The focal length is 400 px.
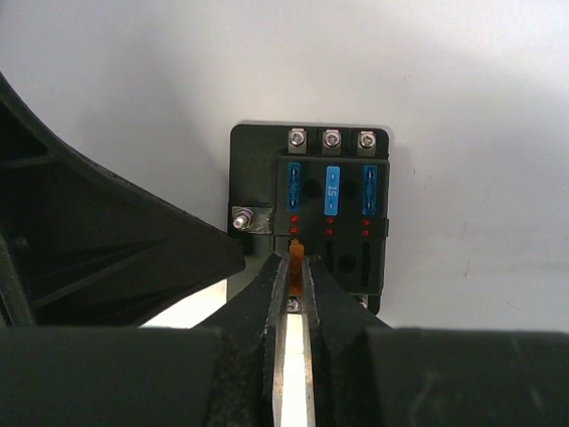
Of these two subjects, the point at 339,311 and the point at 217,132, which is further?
the point at 217,132

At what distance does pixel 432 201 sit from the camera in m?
0.176

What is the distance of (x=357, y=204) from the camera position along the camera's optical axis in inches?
6.41

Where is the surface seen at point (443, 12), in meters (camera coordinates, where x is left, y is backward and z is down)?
(-0.070, -0.169, -0.088)

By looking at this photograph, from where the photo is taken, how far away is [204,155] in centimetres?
18.6

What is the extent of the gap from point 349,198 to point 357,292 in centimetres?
4.0

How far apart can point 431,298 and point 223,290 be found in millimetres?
98

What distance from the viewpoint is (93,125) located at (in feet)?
0.628

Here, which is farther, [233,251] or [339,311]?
[233,251]

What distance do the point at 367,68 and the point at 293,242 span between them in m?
0.085

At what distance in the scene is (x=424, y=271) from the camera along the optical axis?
179mm

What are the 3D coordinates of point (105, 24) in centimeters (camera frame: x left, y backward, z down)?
(8.4, -18.7, -8.8)

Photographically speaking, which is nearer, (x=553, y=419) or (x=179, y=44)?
(x=553, y=419)

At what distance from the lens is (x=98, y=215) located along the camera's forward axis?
12.4 centimetres

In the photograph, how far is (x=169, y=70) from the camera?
18.5 cm

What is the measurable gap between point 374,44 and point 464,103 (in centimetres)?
4.8

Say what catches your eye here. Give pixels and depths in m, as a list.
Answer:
- fuse box [325,217]: 0.164 m
- amber fuse [298,249]: 0.149 m

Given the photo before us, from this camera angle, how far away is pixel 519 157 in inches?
6.70
